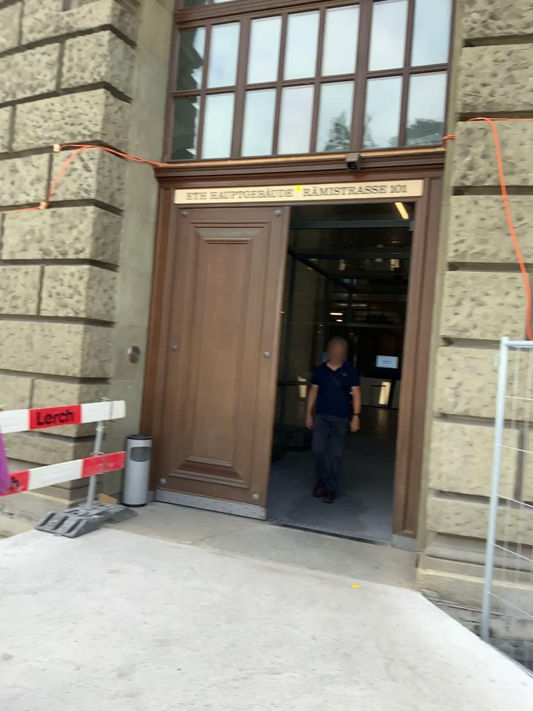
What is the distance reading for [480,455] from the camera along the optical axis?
3.86 metres

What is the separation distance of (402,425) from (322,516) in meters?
1.03

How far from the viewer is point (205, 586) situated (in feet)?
12.3

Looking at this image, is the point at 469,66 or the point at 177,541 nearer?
the point at 469,66

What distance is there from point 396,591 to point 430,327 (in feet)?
6.00

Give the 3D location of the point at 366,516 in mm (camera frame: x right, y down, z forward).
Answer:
(833, 1375, 4996)

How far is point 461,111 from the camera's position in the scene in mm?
4012

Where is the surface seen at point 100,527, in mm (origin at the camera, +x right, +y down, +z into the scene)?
(-1315, 1366, 4648)

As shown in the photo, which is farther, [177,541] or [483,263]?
[177,541]

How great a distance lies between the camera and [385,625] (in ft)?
11.1

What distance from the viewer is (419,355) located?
4711mm

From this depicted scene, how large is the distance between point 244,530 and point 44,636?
198 centimetres

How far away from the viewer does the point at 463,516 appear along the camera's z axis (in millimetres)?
3896

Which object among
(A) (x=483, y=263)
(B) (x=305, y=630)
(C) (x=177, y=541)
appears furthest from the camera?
(C) (x=177, y=541)

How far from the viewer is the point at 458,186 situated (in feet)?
13.1

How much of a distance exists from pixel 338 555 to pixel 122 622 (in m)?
1.74

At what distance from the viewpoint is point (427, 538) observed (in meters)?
3.98

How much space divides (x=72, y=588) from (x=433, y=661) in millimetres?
2099

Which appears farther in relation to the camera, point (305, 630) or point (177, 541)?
point (177, 541)

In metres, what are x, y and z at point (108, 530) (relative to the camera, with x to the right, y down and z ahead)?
(-1.24, 1.37, 4.60)

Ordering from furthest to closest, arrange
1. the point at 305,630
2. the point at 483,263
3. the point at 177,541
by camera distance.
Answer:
the point at 177,541 > the point at 483,263 > the point at 305,630

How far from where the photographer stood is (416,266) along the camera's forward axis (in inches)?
195

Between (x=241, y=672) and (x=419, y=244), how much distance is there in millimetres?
3544
